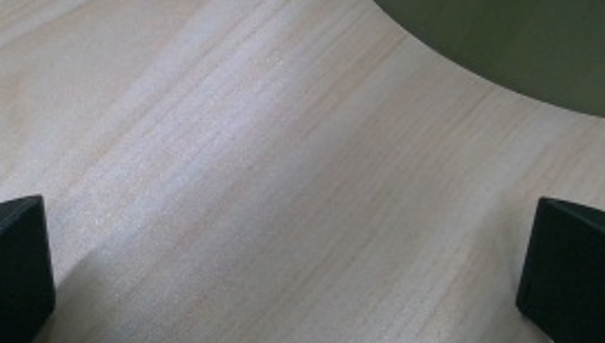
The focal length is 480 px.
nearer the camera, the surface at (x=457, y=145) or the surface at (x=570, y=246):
The surface at (x=570, y=246)
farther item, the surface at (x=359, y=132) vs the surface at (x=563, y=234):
The surface at (x=359, y=132)
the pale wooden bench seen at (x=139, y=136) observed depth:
11.0 centimetres
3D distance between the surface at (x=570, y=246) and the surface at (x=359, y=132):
5.0 centimetres
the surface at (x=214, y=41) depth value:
12.5 centimetres
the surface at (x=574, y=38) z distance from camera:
11.1 centimetres
